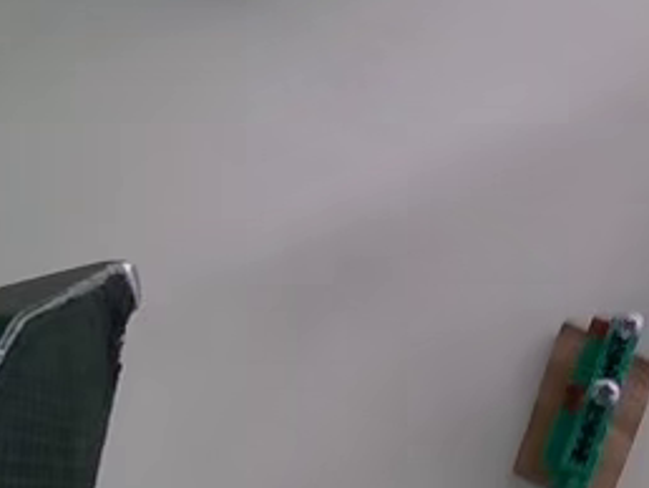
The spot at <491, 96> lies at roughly 29.6 cm from the camera.
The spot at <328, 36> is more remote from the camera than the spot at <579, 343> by 4.9 cm.
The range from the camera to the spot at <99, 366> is 9.8 cm.
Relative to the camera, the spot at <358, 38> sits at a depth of 30.8 cm.
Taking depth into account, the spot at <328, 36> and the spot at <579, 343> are 12.3 cm apart.
